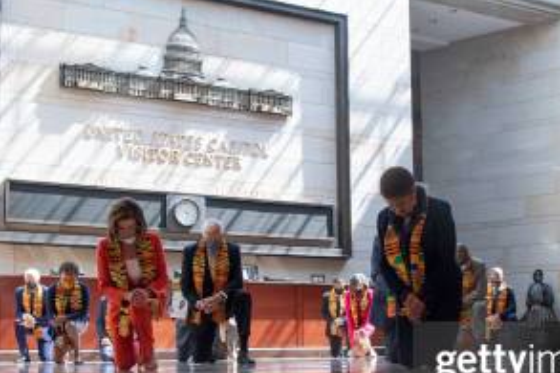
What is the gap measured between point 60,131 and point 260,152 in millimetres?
4177

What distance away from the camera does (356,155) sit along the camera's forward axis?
2030 centimetres

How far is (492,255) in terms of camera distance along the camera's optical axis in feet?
76.5

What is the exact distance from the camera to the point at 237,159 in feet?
62.3

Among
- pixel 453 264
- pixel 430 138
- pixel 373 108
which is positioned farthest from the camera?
pixel 430 138

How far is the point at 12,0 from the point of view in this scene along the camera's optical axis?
17.3m

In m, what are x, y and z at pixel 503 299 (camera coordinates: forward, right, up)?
(14.02, 3.40, -1.71)

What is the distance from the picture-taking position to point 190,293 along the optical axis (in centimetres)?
891

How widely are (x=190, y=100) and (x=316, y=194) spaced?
339cm

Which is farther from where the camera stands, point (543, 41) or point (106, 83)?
point (543, 41)

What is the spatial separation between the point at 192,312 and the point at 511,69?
56.1 feet

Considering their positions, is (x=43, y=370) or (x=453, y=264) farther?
(x=43, y=370)

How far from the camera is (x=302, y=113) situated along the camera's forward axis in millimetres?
20032

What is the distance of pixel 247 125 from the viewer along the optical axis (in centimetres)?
1923

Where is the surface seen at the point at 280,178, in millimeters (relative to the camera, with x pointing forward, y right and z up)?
(19421, 4, 151)

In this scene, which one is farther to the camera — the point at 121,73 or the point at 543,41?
the point at 543,41

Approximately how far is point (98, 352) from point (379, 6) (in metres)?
10.4

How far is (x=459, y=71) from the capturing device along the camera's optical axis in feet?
82.8

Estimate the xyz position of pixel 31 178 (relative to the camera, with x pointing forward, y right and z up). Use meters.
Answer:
(16.84, -4.43, 0.13)

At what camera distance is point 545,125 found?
2275 centimetres

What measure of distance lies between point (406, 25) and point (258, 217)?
6.08 metres

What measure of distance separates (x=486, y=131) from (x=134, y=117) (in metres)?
10.2

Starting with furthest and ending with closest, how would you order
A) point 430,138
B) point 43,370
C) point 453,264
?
1. point 430,138
2. point 43,370
3. point 453,264
